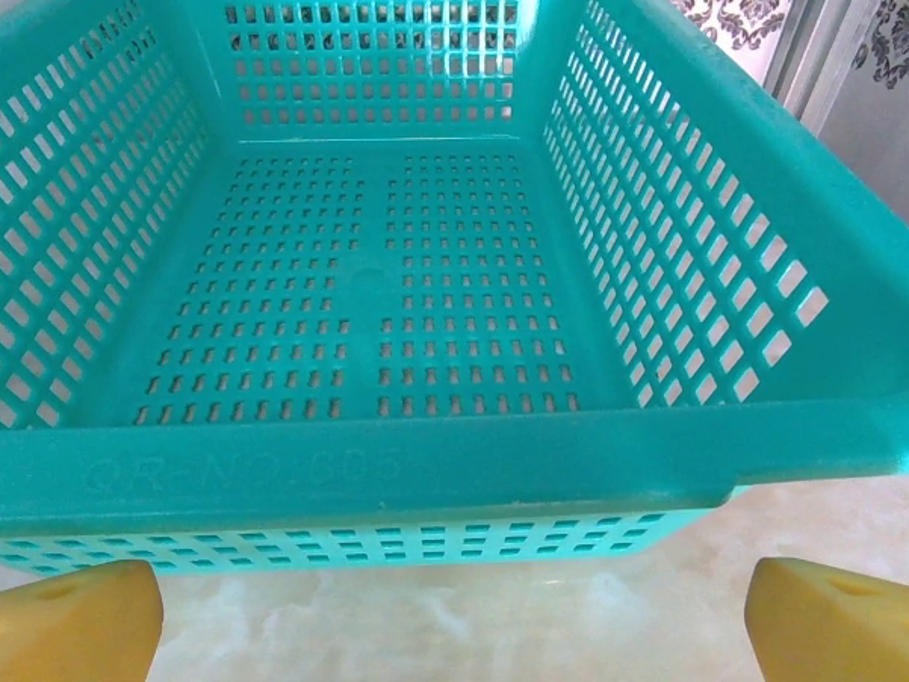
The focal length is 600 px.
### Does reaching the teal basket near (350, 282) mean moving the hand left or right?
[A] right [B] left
B

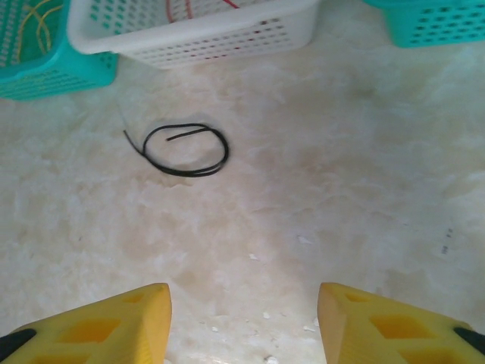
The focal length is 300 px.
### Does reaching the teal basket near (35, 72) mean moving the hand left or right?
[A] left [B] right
A

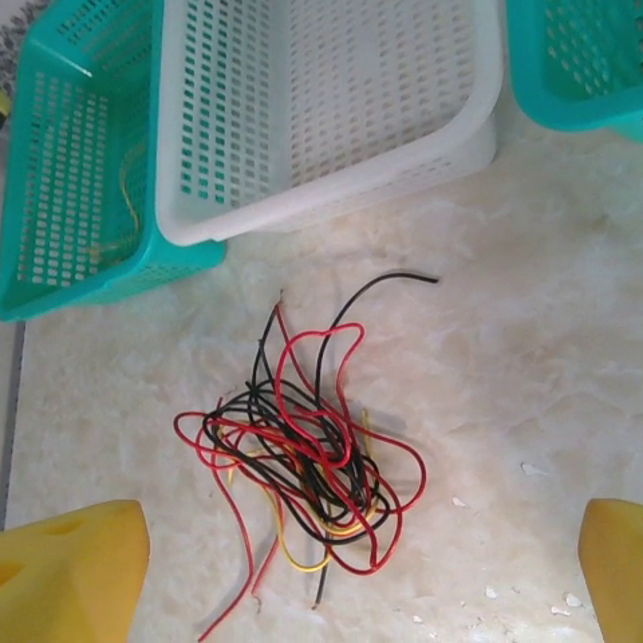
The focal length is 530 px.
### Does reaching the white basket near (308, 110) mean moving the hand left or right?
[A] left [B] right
A

